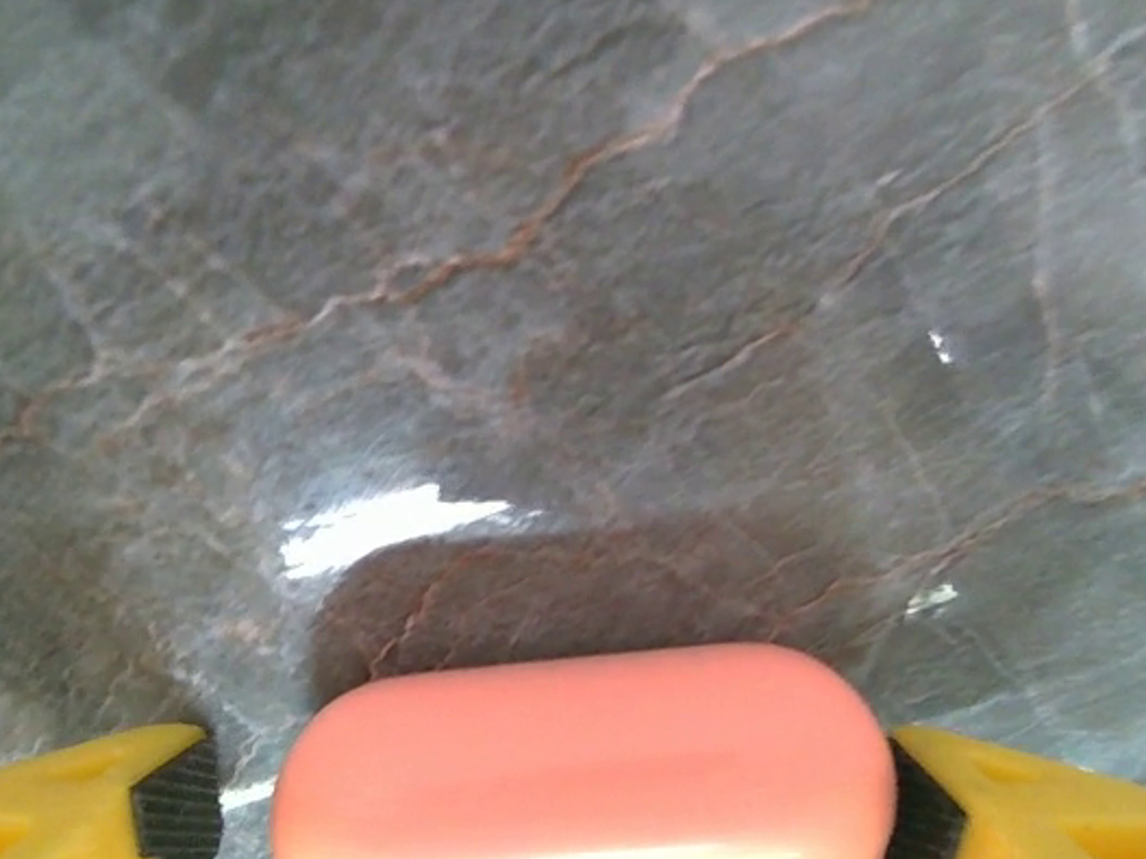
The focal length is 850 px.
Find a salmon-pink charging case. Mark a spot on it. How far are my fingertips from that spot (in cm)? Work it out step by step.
Where the fingertips would meet: at (542, 765), depth ≈ 9.3 cm
Salmon-pink charging case: at (640, 812), depth ≈ 7.3 cm
Forward = object depth − fingertip depth = 7.3 − 9.3 = -2.0 cm
Right of the fingertips ≈ 0.8 cm
Down from the fingertips ≈ -0.3 cm
Total distance = √(forward² + right² + down²) = √((-2.0)² + 0.8² + (-0.3)²) = 2.2 cm
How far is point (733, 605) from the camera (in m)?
0.086
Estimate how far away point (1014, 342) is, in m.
0.072
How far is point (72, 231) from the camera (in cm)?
6.3
